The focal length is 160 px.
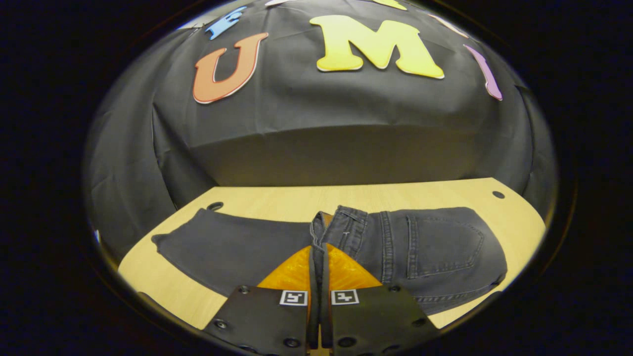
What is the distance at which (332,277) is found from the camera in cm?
8.5

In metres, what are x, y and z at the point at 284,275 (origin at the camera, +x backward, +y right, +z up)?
(-0.086, -0.022, -0.070)

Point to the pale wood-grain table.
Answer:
[277,200]

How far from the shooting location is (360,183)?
537 millimetres

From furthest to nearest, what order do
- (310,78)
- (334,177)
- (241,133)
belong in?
(334,177)
(241,133)
(310,78)

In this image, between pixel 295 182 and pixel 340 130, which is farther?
pixel 295 182

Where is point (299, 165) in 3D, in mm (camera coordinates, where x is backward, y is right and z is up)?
(-505, -56, 60)

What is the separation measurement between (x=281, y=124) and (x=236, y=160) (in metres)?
0.234

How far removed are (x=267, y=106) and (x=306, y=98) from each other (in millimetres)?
114

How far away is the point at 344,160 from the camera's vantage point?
47.8 centimetres

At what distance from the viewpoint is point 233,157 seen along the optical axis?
498 millimetres

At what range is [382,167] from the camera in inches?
18.89

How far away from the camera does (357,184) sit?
0.540 meters

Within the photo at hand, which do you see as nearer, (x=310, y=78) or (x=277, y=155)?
(x=310, y=78)

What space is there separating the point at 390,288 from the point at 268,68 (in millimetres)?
552

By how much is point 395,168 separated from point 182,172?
847mm

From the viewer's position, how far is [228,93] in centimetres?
36.3

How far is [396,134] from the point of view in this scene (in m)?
0.395
